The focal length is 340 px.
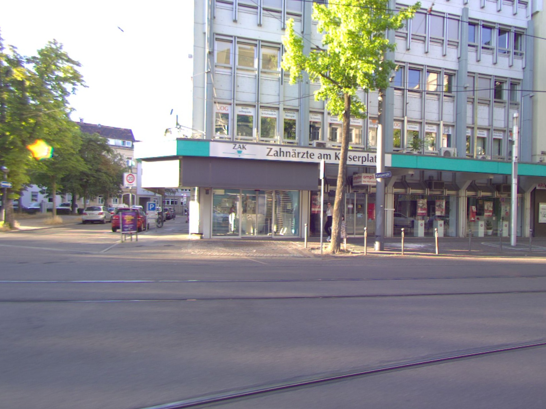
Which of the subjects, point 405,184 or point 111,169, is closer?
point 405,184

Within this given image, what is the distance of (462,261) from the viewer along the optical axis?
9621 mm

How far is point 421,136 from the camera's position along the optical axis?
60.6ft

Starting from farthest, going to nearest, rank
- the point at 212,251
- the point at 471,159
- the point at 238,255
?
the point at 471,159
the point at 212,251
the point at 238,255

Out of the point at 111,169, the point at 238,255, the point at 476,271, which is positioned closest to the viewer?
the point at 476,271

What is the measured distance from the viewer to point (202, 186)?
1545 centimetres

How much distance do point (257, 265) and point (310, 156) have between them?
6936mm

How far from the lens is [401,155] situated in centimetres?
1514

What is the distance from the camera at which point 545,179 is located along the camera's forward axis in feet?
60.6

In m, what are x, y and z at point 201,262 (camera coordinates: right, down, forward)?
(-1.83, 1.45, 8.76)

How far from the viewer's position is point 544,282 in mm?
6860

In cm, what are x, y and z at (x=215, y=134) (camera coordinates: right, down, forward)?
(-273, -317, 1614)

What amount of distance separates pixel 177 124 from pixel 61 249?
6.23 m

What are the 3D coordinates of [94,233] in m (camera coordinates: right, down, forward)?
(-8.75, 1.36, 17.01)

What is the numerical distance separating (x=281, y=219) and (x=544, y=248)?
37.9ft

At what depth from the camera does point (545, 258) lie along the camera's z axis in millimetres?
10528

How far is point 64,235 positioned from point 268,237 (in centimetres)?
905

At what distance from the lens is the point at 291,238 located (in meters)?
14.8

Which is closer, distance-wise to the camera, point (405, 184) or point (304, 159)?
point (304, 159)

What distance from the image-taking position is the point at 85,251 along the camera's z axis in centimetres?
1064

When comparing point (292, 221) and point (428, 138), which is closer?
point (292, 221)

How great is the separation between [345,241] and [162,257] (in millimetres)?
7628

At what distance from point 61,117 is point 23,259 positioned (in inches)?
624
